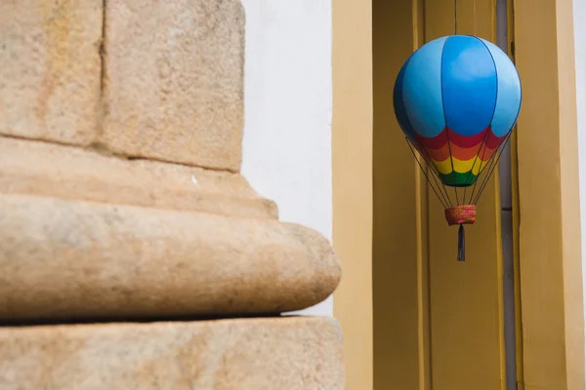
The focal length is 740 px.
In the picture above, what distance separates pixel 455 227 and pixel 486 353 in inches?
20.4

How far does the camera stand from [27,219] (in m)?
0.74

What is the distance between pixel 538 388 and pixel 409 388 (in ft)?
1.66

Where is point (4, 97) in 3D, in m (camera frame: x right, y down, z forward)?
(-0.33, -0.11, 0.84)

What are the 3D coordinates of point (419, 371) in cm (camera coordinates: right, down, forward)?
(52, 73, 305)

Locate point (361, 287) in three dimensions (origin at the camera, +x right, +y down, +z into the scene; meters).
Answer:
(0.16, 0.21, 1.68)

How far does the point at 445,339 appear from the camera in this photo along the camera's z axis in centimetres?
305

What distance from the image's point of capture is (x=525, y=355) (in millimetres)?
2908

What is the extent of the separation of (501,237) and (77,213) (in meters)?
2.49

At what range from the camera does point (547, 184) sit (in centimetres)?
292

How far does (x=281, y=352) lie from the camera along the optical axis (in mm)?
1004

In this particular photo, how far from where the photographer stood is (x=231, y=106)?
112 cm

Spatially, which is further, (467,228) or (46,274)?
(467,228)

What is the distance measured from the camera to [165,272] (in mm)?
852

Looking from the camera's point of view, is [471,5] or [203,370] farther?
[471,5]

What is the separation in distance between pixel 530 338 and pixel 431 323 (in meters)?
0.40

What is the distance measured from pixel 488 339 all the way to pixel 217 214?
2.23 meters

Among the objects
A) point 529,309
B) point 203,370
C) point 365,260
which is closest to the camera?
point 203,370

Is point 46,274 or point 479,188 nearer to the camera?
point 46,274

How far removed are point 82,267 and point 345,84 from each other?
98 centimetres

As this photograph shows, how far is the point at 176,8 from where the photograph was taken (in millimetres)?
1043

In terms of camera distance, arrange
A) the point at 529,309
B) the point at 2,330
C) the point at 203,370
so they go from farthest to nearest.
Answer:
the point at 529,309, the point at 203,370, the point at 2,330

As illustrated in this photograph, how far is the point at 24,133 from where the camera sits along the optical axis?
2.83 feet
